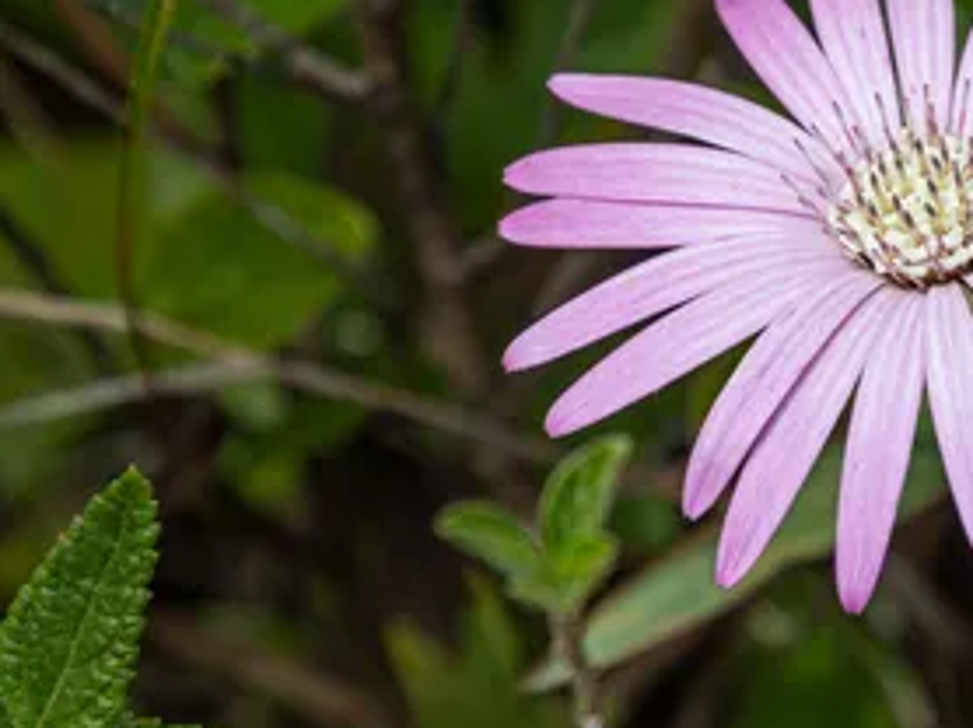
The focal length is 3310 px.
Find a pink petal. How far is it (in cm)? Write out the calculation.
Position in the image: (652, 292)
Endpoints: (502, 358), (813, 232)
Apparent span = sqrt((813 - 502)^2 + (358 - 232)^2) = 336 px
Physical span ≈ 1.9 cm
Distance from the camera = focal length * physical span / apparent span = 3310 * 1.9 / 336 = 18.7 cm
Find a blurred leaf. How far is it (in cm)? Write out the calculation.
Position in the image: (694, 568)
Endpoints: (586, 642), (936, 460)
Apparent span = sqrt((936 - 586)^2 + (642 - 460)^2) = 394 px
Physical span ≈ 2.7 cm
Distance from the camera = focal length * physical span / apparent span = 3310 * 2.7 / 394 = 22.7 cm
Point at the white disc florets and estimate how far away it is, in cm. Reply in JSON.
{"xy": [922, 204], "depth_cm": 19.6}
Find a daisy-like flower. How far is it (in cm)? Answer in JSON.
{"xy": [894, 239], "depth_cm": 19.4}
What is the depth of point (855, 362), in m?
0.186
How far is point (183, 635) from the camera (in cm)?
26.3
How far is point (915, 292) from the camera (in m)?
0.192
